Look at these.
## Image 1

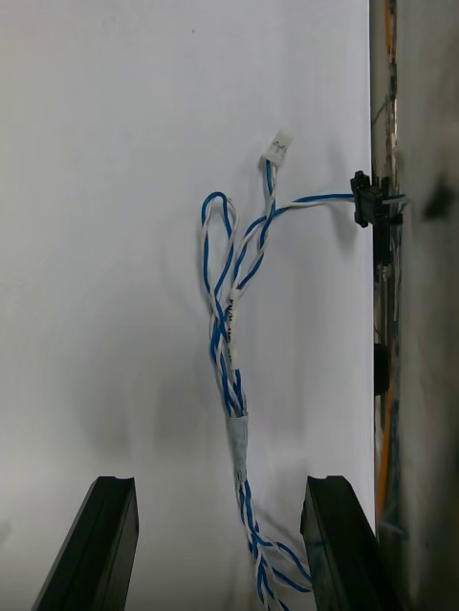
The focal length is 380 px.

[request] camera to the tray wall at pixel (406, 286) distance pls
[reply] 10.5 cm
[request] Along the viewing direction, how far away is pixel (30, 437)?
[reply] 11.8 cm
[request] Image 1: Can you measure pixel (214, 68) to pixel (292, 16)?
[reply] 2.5 cm
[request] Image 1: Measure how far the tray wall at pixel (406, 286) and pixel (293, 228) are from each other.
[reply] 3.6 cm
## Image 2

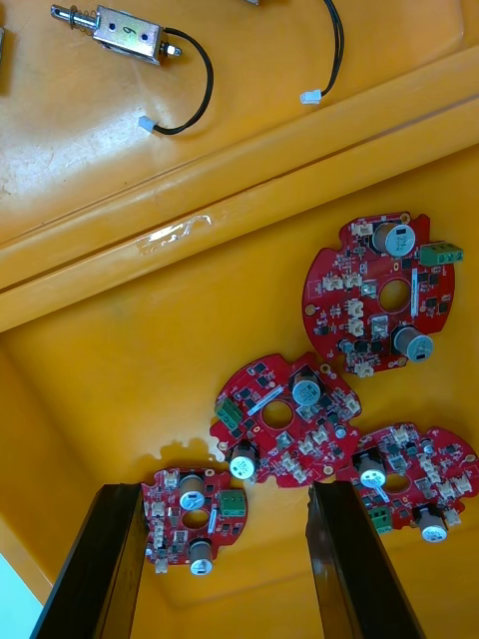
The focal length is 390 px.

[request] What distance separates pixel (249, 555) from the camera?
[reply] 29.7 cm
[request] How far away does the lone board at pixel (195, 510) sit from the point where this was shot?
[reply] 27.5 cm
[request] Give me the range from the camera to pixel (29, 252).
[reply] 15.7 cm
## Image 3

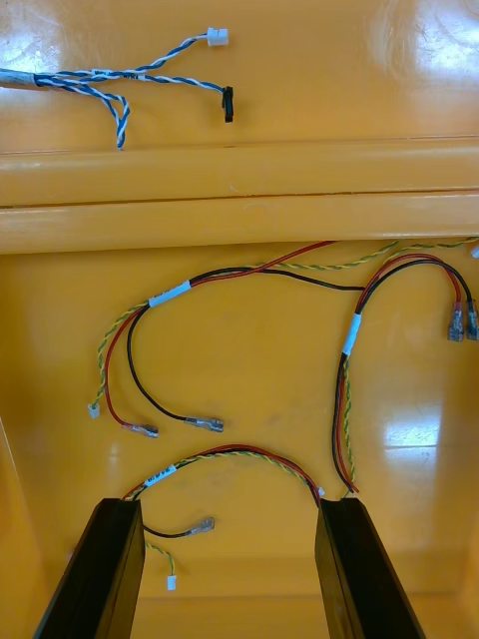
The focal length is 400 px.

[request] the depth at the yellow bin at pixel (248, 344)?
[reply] 21.6 cm
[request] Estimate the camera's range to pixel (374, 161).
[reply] 12.5 cm
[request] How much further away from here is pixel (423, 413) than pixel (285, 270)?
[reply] 3.2 cm
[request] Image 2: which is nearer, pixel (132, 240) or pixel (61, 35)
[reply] pixel (132, 240)
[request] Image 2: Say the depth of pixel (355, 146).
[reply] 14.3 cm
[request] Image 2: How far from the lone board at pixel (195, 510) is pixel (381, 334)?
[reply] 17.6 cm
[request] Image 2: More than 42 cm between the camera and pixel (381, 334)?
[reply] no
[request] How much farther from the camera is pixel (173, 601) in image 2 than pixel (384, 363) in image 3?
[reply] 9.3 cm
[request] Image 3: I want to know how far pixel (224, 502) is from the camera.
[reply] 25.4 cm
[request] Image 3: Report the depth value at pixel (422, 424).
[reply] 23.6 cm
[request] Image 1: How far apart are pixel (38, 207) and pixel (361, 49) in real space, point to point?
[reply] 10.0 cm
